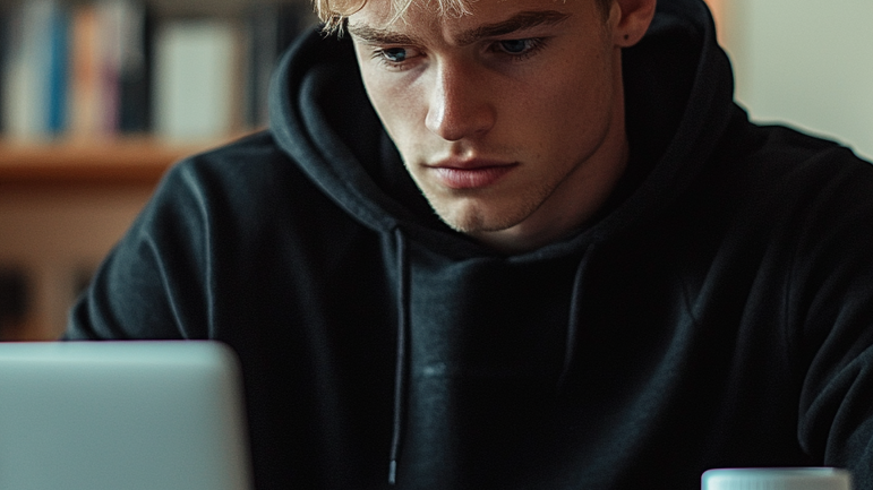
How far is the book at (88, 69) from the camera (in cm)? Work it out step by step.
Edges: (91, 2), (91, 137)
True span: about 23.0 cm
Apparent span = 137 - 2 = 135 px
Focal length: about 1520 px
Distance from the camera = focal length * true span / apparent span = 1520 * 23.0 / 135 = 259.0 cm
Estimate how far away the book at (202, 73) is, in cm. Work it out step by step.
Edges: (197, 19), (197, 142)
True span: about 20.8 cm
Apparent span = 142 - 19 = 123 px
Distance from the camera = focal length * true span / apparent span = 1520 * 20.8 / 123 = 257.0 cm
